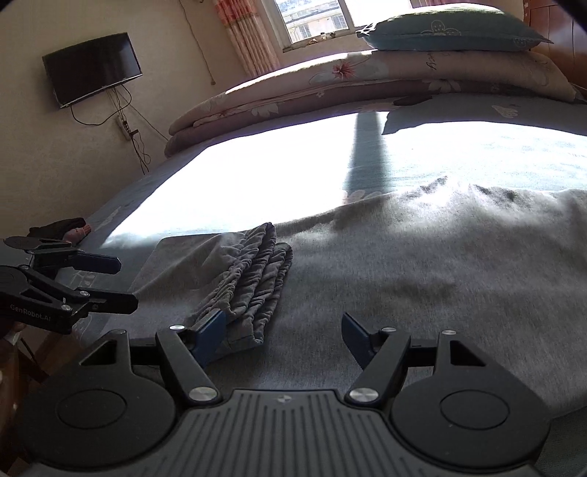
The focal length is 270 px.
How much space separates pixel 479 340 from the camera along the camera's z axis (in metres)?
0.138

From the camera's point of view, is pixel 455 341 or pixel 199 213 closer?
pixel 455 341

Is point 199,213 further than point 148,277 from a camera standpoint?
Yes

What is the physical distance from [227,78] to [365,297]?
9.161ft

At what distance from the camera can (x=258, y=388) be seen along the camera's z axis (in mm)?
180

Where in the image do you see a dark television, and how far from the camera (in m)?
(91, 68), 1.122 m

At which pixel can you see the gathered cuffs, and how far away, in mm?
[256,278], 235 mm

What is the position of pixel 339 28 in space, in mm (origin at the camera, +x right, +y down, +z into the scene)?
(517, -2073, 1854)

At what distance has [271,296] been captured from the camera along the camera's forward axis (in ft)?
0.770

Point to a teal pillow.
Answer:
(451, 29)

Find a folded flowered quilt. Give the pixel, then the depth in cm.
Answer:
(293, 98), 97.1 cm

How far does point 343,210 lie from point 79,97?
1792 mm

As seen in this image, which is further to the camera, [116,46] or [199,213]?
[116,46]

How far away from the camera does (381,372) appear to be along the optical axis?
66 millimetres

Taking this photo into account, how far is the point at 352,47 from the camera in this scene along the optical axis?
6.114 ft

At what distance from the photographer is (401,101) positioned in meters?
0.696

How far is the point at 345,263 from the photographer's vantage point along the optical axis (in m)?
0.244

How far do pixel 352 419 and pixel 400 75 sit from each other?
3.324ft

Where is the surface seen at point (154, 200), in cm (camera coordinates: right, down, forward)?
(-34.7, -13.8, 66.8)

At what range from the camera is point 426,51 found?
0.636 meters

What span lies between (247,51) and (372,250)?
8.836 ft

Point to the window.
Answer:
(330, 18)
